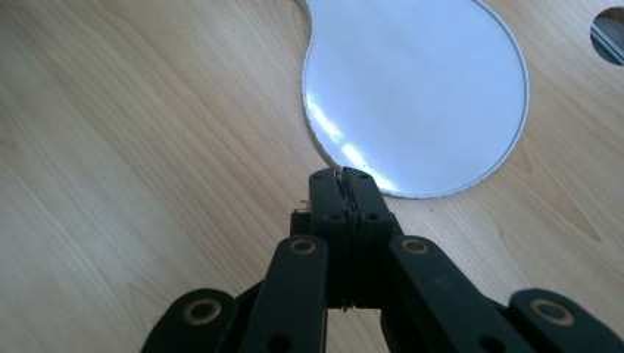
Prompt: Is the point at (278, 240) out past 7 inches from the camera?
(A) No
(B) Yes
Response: B

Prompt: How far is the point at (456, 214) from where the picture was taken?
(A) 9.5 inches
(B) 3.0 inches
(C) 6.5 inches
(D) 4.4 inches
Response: A

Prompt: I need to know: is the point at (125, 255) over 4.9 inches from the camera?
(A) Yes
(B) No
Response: A

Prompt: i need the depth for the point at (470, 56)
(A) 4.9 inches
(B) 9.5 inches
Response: B

